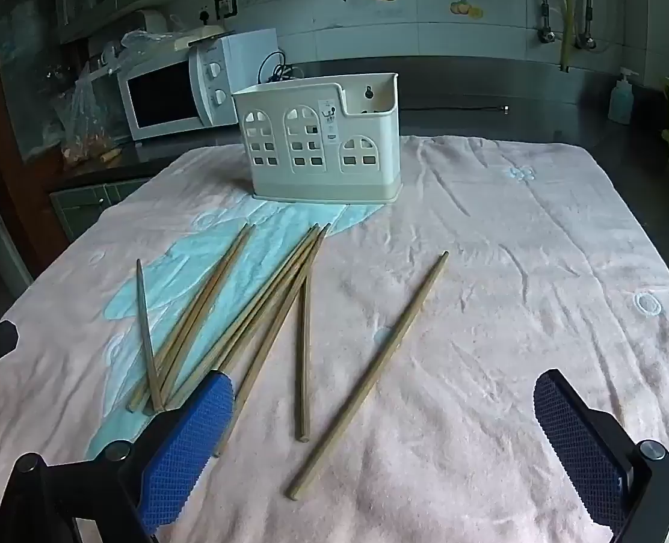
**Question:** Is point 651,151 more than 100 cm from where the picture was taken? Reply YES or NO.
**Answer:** NO

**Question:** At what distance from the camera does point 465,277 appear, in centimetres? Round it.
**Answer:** Approximately 30 cm.

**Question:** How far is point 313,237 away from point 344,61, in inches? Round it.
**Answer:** That's roughly 36 in.

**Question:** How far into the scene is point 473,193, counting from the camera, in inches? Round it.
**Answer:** I'd say 16 in.

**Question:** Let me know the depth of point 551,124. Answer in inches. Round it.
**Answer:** Its depth is about 27 in.

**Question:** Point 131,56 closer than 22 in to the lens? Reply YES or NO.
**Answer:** NO

